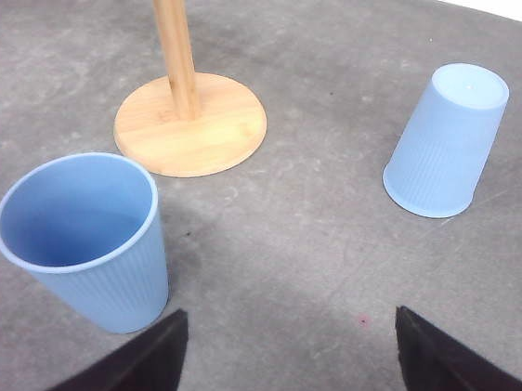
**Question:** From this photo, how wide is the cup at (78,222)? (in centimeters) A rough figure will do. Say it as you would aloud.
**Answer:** Eleven centimetres

